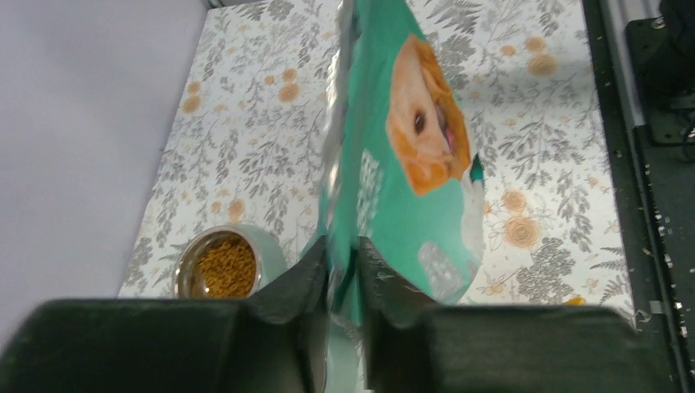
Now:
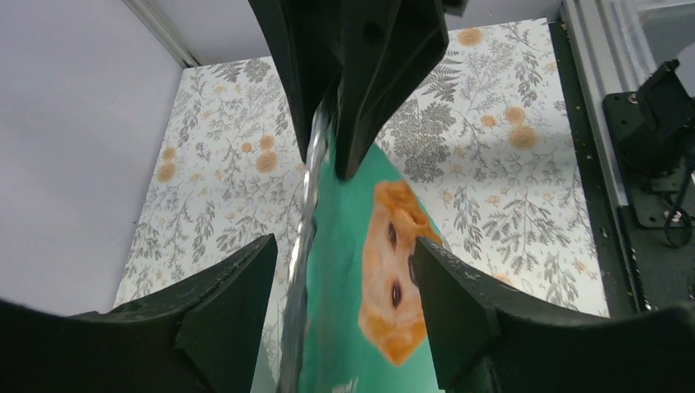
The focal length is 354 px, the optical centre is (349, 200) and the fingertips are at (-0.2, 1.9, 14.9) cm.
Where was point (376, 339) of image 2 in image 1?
[400, 154]
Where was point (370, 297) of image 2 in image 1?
[396, 111]
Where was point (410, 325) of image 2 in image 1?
[429, 162]
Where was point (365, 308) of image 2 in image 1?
[391, 118]
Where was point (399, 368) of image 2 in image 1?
[420, 198]
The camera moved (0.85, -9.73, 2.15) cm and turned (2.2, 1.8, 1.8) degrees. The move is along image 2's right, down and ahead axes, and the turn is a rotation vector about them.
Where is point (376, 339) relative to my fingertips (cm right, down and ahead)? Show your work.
In image 1: (400, 154)
Lens distortion: small
With the camera's turn undone = (400, 154) rotated by (-2.2, -1.8, -1.8) degrees = (387, 167)
Disparity in y = 167 − 339 = -172 px
Pixels from centre = 167 − 200 = -33 px
Depth = (focal length × move down − pixels from centre × move ahead) / disparity = (354 × (-9.73) − (-33) × 2.15) / (-172) = (-3444.42 − (-70.95)) / (-172) = -3373.47 / (-172) = 19.6 cm
Right of the camera = (x − centre x) × depth / focal length = (376 − 349) × 19.6 / 354 = 1.5 cm
Down from the camera = (y − centre y) × depth / focal length = (339 − 200) × 19.6 / 354 = 7.7 cm
Offset = (right, down, depth) − fingertips = (1.5, 7.7, 19.6) − (-0.2, 1.9, 14.9) = (1.7, 5.8, 4.7) cm
Between the fingers? no
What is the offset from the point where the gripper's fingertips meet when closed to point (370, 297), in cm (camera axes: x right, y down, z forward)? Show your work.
In image 1: (396, 111)
Lens distortion: small
With the camera's turn undone = (396, 111) rotated by (-2.2, -1.8, -1.8) degrees = (382, 124)
Disparity in y = 124 − 297 = -173 px
Pixels from centre = 124 − 200 = -76 px
Depth = (focal length × move down − pixels from centre × move ahead) / disparity = (354 × (-9.73) − (-76) × 2.15) / (-173) = (-3444.42 − (-163.4)) / (-173) = -3281.02 / (-173) = 19.0 cm
Right of the camera = (x − centre x) × depth / focal length = (370 − 349) × 19.0 / 354 = 1.1 cm
Down from the camera = (y − centre y) × depth / focal length = (297 − 200) × 19.0 / 354 = 5.2 cm
Offset = (right, down, depth) − fingertips = (1.1, 5.2, 19.0) − (-0.2, 1.9, 14.9) = (1.3, 3.3, 4.1) cm
Between the fingers? no
